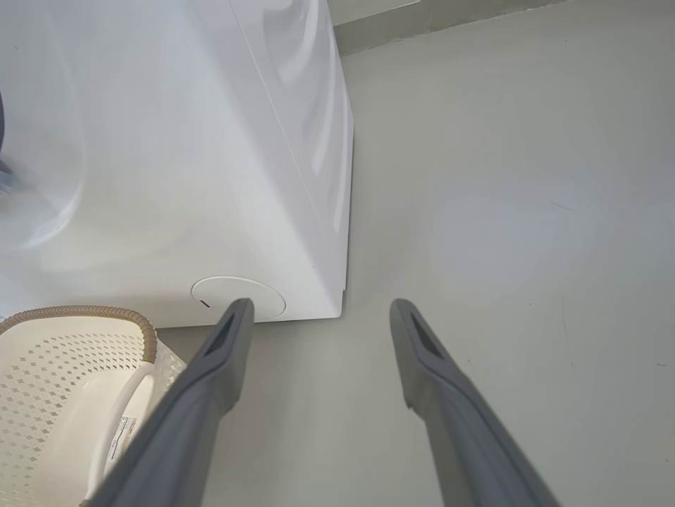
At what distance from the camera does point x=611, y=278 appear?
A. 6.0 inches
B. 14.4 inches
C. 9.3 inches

B

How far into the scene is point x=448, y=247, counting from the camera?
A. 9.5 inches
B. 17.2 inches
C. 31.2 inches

B

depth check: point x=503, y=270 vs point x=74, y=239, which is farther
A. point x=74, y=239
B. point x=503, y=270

B

